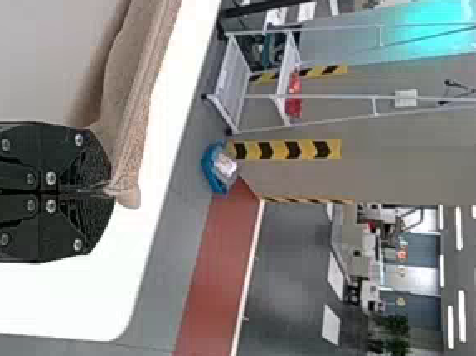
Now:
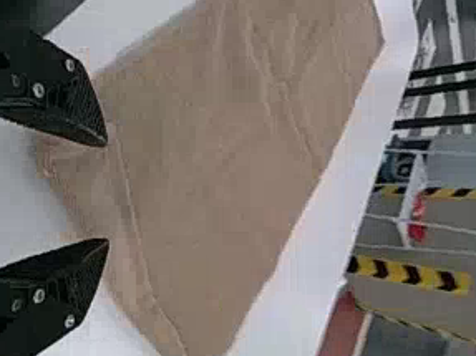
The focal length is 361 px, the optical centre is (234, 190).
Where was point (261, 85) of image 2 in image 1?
out of view
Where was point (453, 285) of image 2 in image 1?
[328, 152]
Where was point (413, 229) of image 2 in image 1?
[290, 106]
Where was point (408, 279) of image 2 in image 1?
[290, 154]
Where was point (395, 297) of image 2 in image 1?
[281, 174]
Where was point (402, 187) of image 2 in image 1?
[279, 72]
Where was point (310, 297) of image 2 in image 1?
[159, 89]
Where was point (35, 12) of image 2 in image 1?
out of view
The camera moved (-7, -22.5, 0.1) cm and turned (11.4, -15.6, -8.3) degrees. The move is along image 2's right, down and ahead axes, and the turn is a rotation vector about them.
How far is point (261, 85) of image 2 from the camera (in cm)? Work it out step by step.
Same point in image 1: out of view, so can't triangulate
Depth by eye ≈ 45.5 cm
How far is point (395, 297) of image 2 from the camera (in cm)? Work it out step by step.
Same point in image 1: (281, 174)
Lens distortion: small
With the camera's turn undone = (281, 174) rotated by (-11.4, 15.6, 8.3) degrees = (385, 263)
Shift in y = 263 - 297 = -34 px
Pixels from centre = 263 - 190 = 73 px
Depth = (focal length · move down - pixels from centre · move ahead) / shift = (361 · (-22.5) - 73 · 0.1) / (-34) = (-8122.5 - 7.3) / (-34) = -8129.8 / (-34) = 239.1 cm
